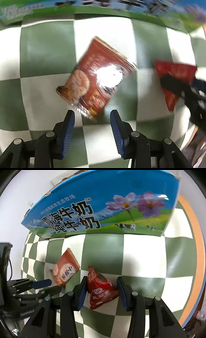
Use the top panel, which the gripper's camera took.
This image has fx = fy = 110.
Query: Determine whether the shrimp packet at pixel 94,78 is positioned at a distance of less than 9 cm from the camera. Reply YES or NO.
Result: NO
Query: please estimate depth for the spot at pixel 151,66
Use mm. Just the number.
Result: 154
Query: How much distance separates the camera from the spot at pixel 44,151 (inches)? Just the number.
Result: 2.2
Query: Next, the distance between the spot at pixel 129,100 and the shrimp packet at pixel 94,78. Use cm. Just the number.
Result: 5.7
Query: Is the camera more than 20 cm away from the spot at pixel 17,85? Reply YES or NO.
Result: NO
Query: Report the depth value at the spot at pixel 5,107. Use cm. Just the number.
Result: 11.2
